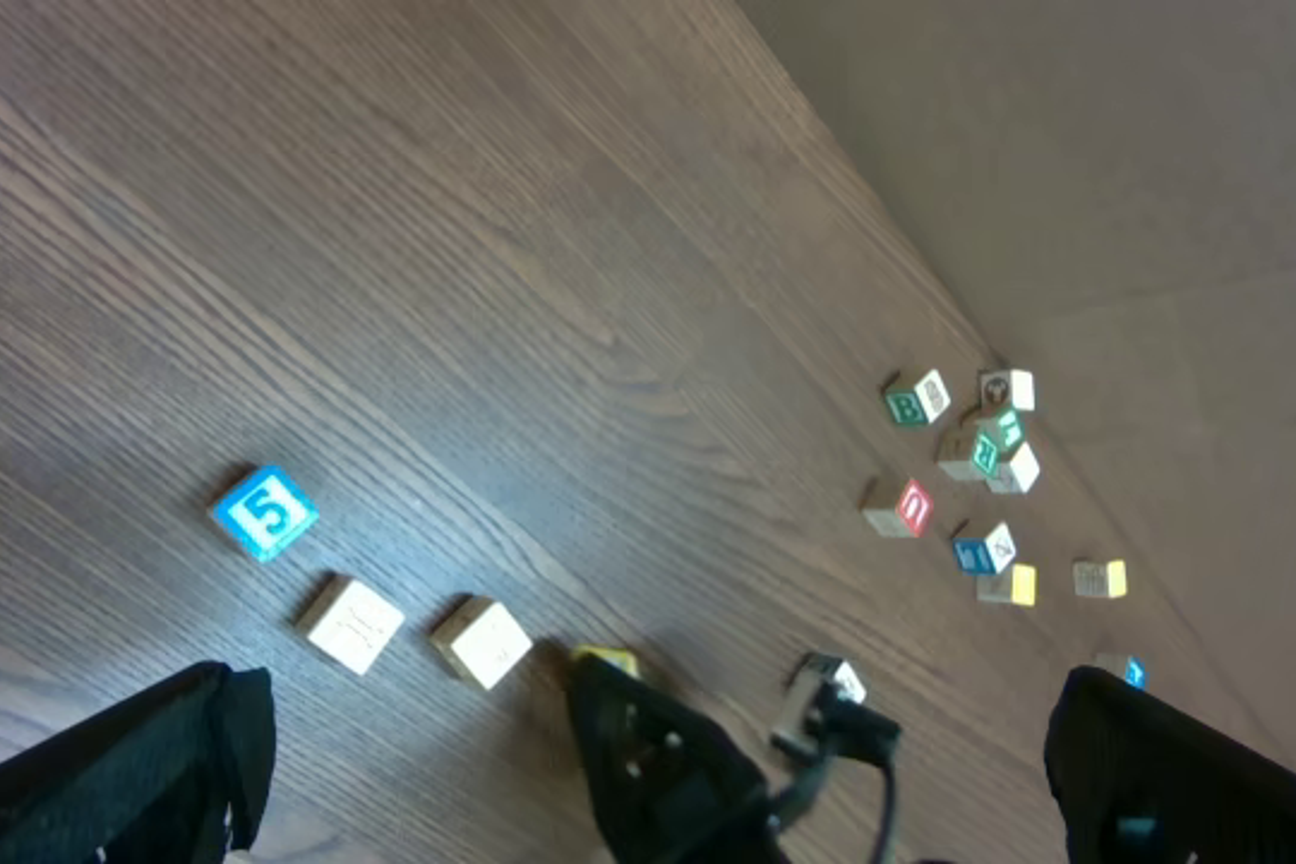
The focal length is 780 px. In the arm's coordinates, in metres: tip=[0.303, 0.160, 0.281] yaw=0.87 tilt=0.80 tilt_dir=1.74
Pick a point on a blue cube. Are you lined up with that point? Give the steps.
Blue cube: pixel (260, 512)
Spot straight below the gripper: (253, 576)
Offset right in the picture: about -0.003 m
Offset up in the picture: about 0.027 m
Picture right, in the arm's axes = (cos(yaw), sin(yaw)) = (cos(0.87), sin(0.87)) = (0.645, 0.764)
Picture up, in the arm's axes = (-sin(yaw), cos(yaw)) = (-0.764, 0.645)
Move = offset right * picture right + offset up * picture up = -0.003 * (0.645, 0.764) + 0.027 * (-0.764, 0.645) = (-0.023, 0.015) m
Target = tip + move = (0.303, 0.160) + (-0.023, 0.015) = (0.280, 0.175) m
Length of the move = sqrt((-0.023)^2 + 0.015^2) = 0.027 m
Lined up (within 0.02 m)? 0.027 >= 0.02, so no
